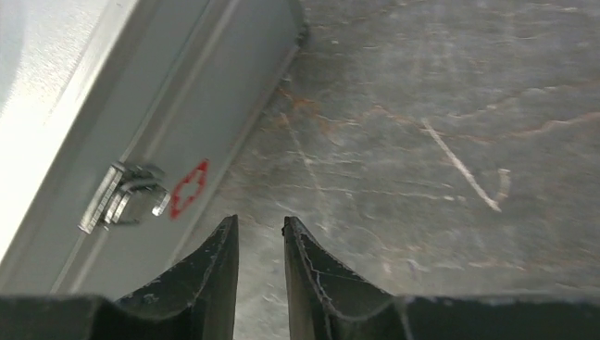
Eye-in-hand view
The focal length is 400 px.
Seen from the camera, point 299,13 lies at a depth of 24.3 cm.
Relative to the camera, point 369,150 sits at a depth of 25.9 cm.
In camera coordinates, point 586,252 has a depth of 24.1 cm.
Relative to the camera, point 2,276 sits at a depth of 11.7 cm.
